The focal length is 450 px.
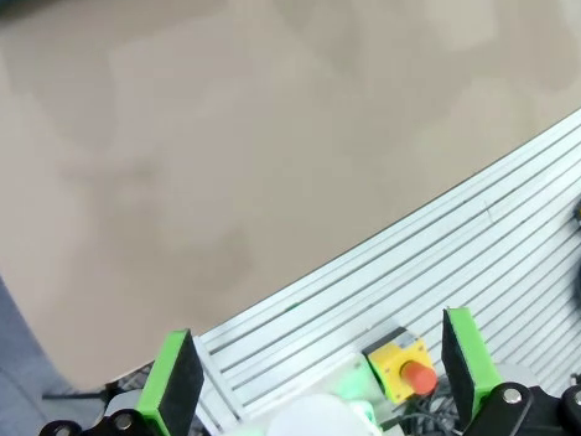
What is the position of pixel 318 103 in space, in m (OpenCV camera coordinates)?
(0.027, -0.112, 0.429)

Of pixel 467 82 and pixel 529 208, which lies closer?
pixel 467 82

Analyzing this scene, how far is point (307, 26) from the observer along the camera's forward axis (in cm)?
41.8

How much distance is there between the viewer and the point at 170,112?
1.277 ft

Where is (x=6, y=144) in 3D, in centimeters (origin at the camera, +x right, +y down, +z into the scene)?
(-25.8, -6.4, 34.7)

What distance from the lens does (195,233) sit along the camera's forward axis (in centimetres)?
40.6

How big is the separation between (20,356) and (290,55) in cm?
131.7

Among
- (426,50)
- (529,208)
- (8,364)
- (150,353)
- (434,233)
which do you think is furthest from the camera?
(8,364)

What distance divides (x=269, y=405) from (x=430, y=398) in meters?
0.257

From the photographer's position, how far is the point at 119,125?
1.237 feet

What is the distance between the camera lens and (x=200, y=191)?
1.325 feet

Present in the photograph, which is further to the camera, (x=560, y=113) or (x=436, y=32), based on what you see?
(x=560, y=113)

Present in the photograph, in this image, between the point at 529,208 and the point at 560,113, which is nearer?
the point at 560,113

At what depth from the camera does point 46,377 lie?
4.051 feet

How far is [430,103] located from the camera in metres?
0.466

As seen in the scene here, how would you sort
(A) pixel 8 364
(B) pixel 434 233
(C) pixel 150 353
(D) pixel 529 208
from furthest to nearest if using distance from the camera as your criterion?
(A) pixel 8 364, (D) pixel 529 208, (B) pixel 434 233, (C) pixel 150 353

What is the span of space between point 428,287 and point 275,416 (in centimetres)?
29.2

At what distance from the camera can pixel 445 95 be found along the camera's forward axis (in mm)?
471

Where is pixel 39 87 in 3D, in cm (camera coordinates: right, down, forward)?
(-22.9, -11.6, 35.0)

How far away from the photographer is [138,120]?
15.02 inches

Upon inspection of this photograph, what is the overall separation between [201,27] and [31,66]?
0.539 feet

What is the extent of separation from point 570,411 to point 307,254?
0.359 meters

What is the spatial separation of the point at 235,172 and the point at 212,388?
1.037ft
